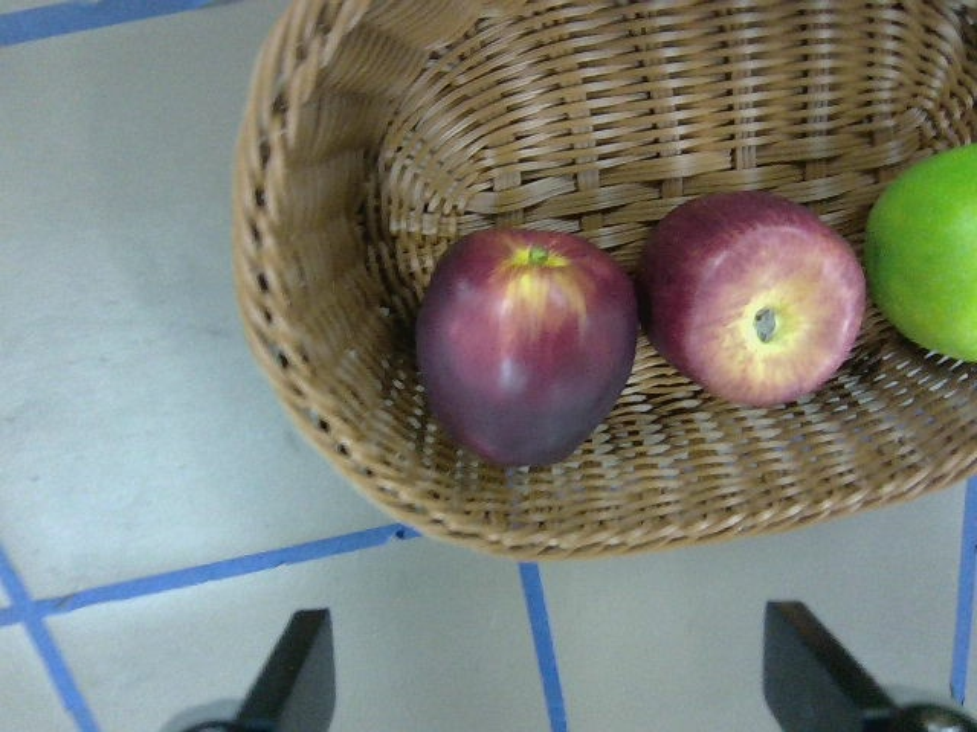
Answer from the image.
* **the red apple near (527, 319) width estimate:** 0.075m
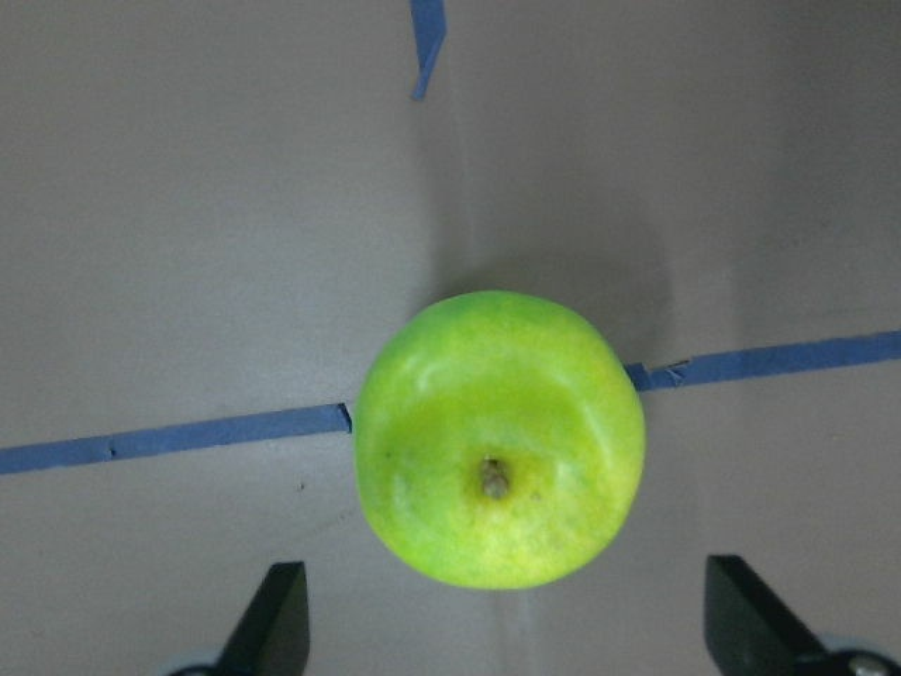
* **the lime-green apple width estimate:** 0.074m
